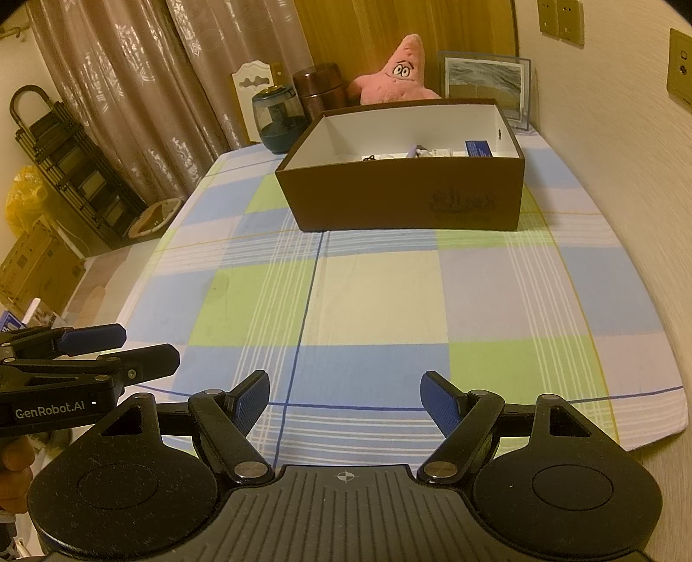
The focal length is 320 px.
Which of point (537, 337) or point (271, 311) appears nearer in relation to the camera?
point (537, 337)

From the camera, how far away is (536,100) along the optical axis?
21.41 inches

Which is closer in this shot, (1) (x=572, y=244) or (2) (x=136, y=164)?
(1) (x=572, y=244)

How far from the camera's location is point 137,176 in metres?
1.860

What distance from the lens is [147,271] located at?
1.907 ft

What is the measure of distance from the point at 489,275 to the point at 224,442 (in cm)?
38.7

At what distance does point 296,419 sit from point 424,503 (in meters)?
0.302

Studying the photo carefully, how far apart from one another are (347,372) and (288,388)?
0.228ft

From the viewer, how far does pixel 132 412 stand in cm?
6.8

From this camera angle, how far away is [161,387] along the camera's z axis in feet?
1.286

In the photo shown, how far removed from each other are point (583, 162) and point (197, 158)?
198.5 cm

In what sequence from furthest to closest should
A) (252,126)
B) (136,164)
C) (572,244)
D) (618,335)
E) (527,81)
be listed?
(136,164), (252,126), (527,81), (572,244), (618,335)

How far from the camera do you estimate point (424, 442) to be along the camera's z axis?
0.281m

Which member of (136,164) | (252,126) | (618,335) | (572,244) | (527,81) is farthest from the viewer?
(136,164)

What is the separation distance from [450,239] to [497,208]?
0.265 feet

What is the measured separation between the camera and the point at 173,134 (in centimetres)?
158.6

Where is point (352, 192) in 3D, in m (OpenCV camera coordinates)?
(0.009, -0.151, 0.436)

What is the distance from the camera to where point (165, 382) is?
39.5 cm

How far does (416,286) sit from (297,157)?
0.965ft

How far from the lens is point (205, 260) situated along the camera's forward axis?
54.5 centimetres

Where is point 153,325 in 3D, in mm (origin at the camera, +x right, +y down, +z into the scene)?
(-322, 43, 474)

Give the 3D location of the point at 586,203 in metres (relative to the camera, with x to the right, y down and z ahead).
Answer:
(0.405, -0.162, 0.416)
